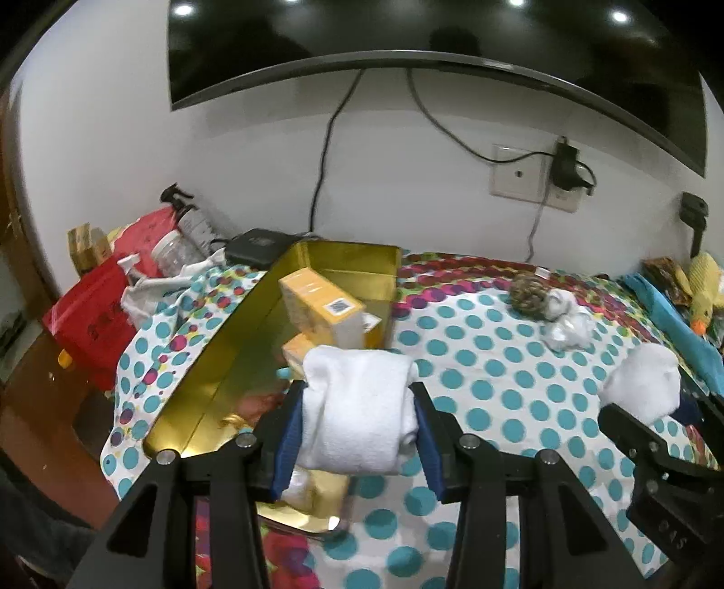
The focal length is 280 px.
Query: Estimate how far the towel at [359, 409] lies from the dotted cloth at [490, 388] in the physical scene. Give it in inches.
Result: 7.8
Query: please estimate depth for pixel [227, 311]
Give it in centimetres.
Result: 35.0
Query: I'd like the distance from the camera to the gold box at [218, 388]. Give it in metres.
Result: 0.242
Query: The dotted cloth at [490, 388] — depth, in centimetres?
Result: 24.3
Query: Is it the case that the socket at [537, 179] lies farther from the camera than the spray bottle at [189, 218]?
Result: No.
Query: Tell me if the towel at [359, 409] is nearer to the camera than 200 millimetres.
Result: Yes.
